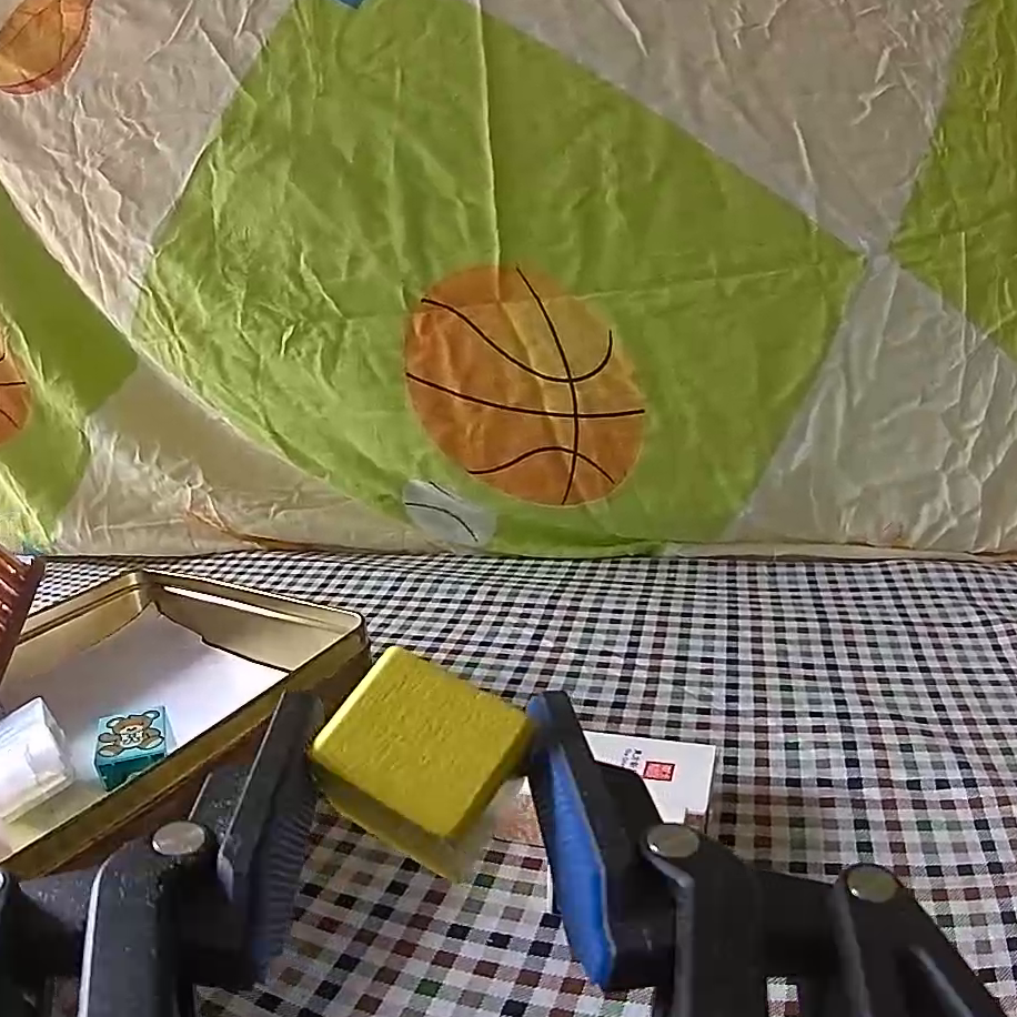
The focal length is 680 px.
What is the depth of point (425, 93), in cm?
37.4
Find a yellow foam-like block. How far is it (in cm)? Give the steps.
Position in the image: (414, 757)
Edge pixels: (333, 716), (492, 798)
Size in pixels = sqrt((492 - 333)^2 + (798 - 716)^2) = 179 px
Physical size: about 2.7 cm
Depth = focal length * physical size / size in pixels = 680 * 2.7 / 179 = 10.3 cm
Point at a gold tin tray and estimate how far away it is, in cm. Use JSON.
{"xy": [100, 637], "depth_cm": 38.8}
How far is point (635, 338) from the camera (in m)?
0.39
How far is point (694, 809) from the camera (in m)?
0.20
